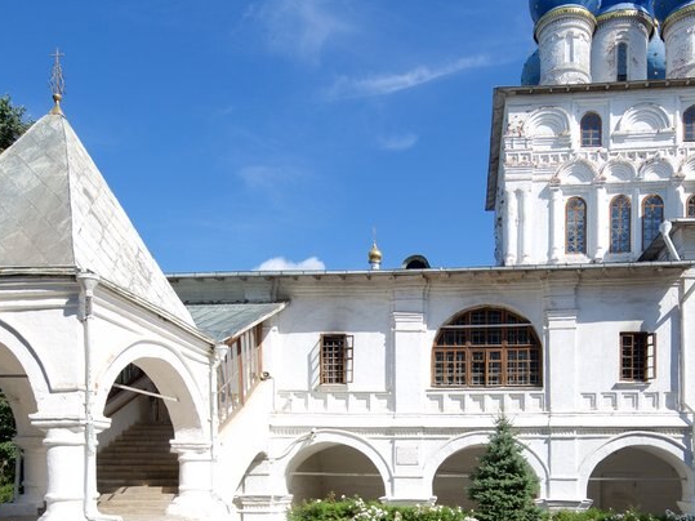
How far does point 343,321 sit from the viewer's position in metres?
18.9

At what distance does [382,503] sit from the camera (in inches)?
685

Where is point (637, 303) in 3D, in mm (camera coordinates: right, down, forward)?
(7086, 1056, 17169)

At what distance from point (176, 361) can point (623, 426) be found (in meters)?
10.2

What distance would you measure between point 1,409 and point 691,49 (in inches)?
968

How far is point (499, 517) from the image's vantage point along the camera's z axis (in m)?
15.1

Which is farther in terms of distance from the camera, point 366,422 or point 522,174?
point 522,174

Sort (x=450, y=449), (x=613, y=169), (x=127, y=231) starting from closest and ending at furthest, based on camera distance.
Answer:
(x=127, y=231) → (x=450, y=449) → (x=613, y=169)

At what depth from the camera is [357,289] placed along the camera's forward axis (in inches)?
739

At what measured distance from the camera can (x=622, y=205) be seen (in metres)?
23.6

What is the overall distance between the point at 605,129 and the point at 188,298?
47.2 ft

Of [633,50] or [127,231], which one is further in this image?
[633,50]

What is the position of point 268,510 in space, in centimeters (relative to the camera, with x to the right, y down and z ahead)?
(-183, 601, 1804)

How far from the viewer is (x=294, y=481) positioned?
821 inches

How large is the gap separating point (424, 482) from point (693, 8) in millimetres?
18562

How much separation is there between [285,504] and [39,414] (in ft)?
27.5

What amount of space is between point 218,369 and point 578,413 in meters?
8.42

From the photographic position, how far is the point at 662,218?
2320 cm

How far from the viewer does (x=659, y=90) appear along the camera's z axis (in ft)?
76.6

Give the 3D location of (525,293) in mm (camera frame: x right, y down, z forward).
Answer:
(4460, 821, 17895)

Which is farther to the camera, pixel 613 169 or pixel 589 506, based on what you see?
pixel 613 169

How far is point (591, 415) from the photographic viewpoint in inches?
670

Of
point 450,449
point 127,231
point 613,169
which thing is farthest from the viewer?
point 613,169
